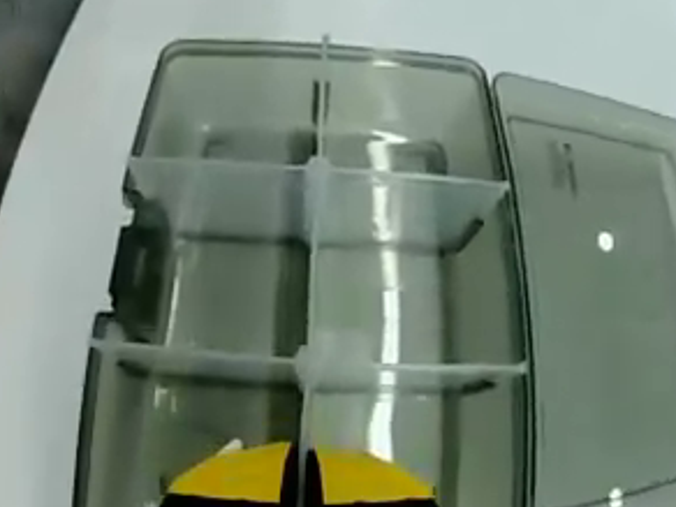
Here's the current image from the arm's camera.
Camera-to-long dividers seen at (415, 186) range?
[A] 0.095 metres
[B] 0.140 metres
[B] 0.140 metres
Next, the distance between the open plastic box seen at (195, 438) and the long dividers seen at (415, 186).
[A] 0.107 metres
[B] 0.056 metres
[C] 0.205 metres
[A] 0.107 metres
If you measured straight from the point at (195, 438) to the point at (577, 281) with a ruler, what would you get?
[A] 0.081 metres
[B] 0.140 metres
[B] 0.140 metres
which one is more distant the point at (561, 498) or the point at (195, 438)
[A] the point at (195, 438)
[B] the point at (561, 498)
[A] the point at (195, 438)
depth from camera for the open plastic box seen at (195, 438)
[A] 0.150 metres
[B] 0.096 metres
[A] 0.150 metres
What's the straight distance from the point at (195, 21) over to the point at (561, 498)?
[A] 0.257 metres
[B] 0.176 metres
[A] 0.257 metres
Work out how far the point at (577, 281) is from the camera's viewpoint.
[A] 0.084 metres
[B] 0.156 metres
[B] 0.156 metres
